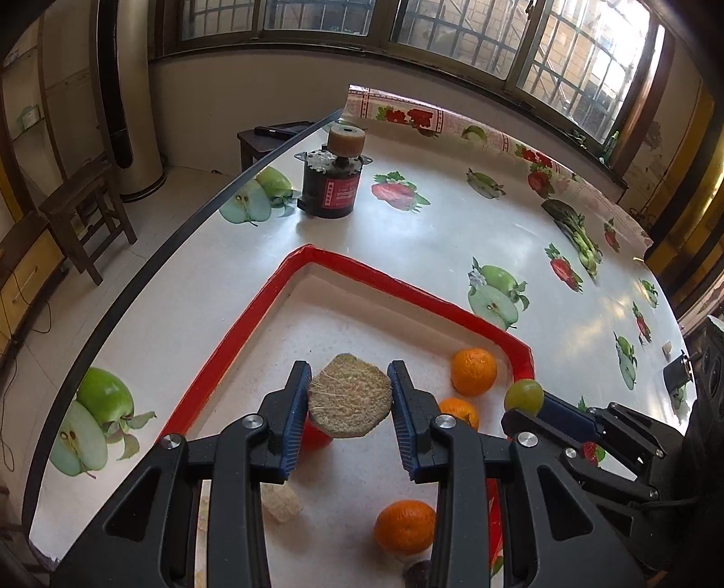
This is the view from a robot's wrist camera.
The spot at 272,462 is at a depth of 6.7 cm.
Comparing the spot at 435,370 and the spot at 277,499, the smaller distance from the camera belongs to the spot at 277,499.
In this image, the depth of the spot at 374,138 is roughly 42.9 cm.
